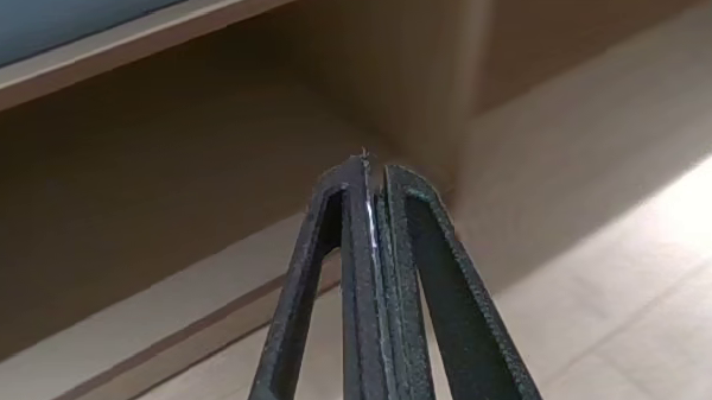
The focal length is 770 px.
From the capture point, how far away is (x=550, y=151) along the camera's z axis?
3.821ft

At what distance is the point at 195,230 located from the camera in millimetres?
914

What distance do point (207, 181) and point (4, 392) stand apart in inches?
13.95

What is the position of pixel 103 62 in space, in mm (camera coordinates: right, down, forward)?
(-187, -103, 565)

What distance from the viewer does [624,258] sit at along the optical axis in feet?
3.343

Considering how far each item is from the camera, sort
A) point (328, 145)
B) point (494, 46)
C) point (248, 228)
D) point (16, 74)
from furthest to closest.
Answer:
point (494, 46), point (328, 145), point (248, 228), point (16, 74)

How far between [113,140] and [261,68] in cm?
25.3

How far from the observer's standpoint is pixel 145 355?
79.8cm

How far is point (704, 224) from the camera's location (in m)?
1.068

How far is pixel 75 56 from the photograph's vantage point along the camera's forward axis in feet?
1.823

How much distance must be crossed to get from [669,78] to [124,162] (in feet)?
2.901

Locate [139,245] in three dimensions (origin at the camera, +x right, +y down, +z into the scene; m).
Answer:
(-0.254, 0.052, 0.891)

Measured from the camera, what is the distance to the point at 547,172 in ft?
3.707

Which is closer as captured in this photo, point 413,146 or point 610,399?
point 610,399

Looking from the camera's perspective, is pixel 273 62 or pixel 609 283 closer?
pixel 609 283

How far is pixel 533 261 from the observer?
100.5 centimetres

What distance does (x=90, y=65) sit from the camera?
0.559 m

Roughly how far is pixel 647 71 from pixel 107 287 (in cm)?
94.6

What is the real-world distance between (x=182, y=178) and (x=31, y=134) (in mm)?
229

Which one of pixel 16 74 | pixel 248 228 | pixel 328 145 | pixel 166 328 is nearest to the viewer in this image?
pixel 16 74

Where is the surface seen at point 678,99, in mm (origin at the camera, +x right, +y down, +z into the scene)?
(510, -161, 1268)

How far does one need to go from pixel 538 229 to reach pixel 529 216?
0.026 metres

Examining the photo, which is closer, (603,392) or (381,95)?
(603,392)
